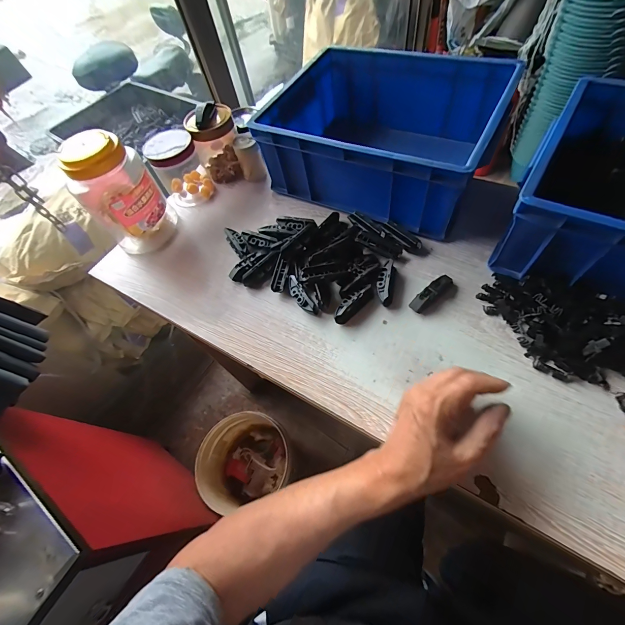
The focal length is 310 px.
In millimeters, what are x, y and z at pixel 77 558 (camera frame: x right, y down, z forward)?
(-289, 304, 379)

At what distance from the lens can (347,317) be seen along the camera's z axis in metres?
0.425

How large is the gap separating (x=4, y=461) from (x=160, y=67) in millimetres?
1943

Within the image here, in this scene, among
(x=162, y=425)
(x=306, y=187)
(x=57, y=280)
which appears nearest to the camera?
(x=306, y=187)

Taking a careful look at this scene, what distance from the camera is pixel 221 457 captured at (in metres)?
0.960

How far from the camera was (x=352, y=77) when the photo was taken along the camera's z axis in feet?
1.885

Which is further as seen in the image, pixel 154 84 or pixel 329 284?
pixel 154 84

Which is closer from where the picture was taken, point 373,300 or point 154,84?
point 373,300

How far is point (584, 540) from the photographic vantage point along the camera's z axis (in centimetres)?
27.9

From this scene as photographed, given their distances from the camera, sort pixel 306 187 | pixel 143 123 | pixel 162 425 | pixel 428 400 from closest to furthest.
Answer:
pixel 428 400
pixel 306 187
pixel 162 425
pixel 143 123

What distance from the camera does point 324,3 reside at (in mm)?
1507

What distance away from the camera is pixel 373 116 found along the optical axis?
0.602 m

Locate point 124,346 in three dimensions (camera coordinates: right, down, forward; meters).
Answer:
(-0.707, 0.127, 1.154)

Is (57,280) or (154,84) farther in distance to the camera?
(154,84)

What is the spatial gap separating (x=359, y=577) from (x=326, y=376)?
25.8 centimetres

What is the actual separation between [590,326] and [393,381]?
0.228 m

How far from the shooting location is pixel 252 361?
0.415m

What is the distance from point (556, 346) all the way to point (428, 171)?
0.256m

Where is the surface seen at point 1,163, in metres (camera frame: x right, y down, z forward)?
(-0.725, -0.347, 0.714)

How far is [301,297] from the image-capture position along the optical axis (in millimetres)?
432

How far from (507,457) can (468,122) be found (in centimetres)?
51.1

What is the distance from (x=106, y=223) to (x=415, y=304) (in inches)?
20.23

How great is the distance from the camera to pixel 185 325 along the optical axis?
1.491 feet
